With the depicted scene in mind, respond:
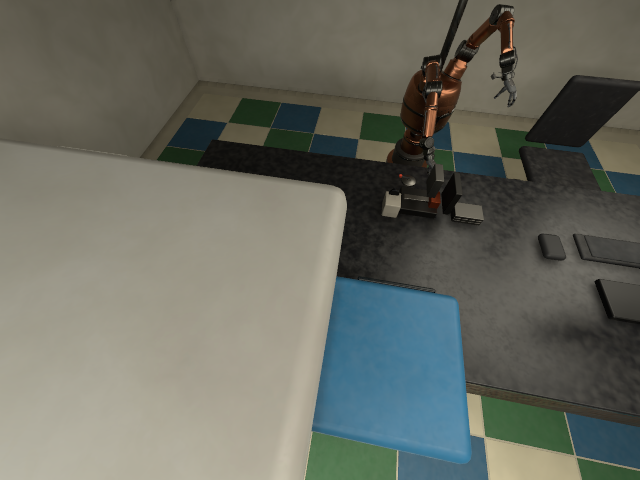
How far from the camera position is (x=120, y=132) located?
9.762 feet

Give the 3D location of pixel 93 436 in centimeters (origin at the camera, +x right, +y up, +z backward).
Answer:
(-35.6, -30.9, -42.4)

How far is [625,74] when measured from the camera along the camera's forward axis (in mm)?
3182

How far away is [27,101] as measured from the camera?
2113 mm

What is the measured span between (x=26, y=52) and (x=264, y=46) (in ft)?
8.085

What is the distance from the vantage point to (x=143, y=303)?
21.06 inches

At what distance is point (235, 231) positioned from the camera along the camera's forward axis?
2.053 ft

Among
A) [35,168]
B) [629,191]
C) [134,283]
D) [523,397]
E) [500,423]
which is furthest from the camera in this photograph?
[629,191]

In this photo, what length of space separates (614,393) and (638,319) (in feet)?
1.456

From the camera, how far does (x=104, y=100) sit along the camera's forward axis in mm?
2735

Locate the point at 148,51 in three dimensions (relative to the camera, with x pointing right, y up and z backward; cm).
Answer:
(-201.9, 221.9, -317.4)

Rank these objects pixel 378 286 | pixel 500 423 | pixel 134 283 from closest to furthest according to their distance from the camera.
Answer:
pixel 134 283, pixel 378 286, pixel 500 423

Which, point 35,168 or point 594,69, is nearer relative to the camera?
point 35,168

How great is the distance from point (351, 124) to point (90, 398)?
3.817 metres

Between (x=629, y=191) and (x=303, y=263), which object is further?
(x=629, y=191)

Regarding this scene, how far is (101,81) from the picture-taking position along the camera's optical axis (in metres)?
2.673

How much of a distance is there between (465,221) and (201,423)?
5.918 feet

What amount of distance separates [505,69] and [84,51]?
3430 mm

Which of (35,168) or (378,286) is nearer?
(35,168)

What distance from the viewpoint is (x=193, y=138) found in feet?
11.503

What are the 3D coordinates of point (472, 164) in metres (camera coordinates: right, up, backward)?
(1.871, 0.926, -3.308)

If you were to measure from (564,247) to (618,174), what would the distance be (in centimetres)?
270.6

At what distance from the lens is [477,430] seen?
191.1 centimetres
